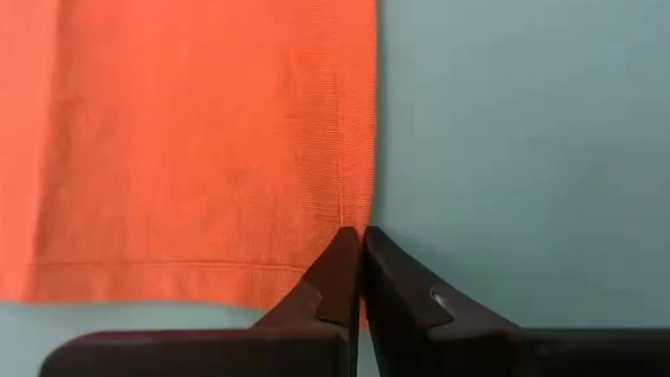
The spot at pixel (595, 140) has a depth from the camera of 98 mm.
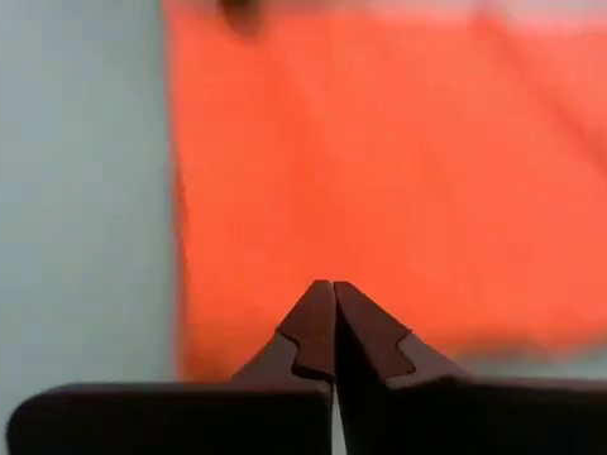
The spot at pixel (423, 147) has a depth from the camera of 217 mm.
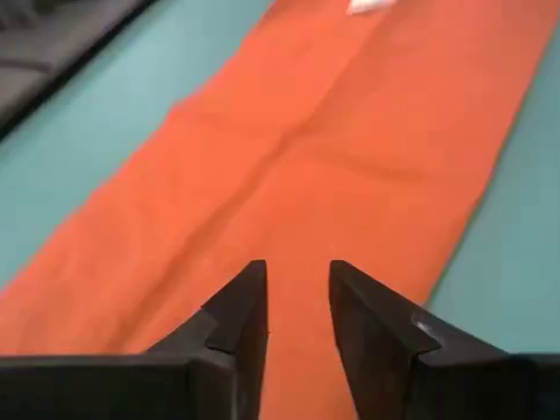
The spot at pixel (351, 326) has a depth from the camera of 84 mm.
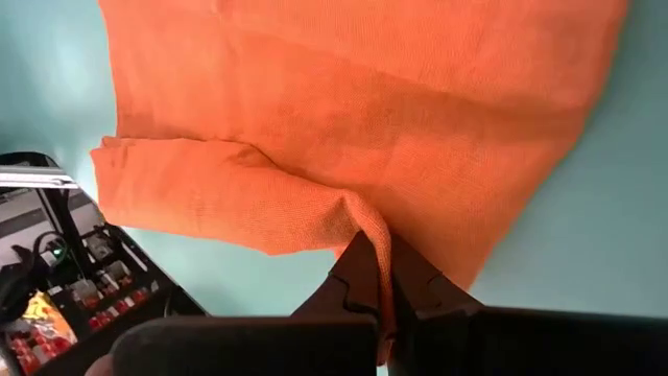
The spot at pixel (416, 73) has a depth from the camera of 107 mm.
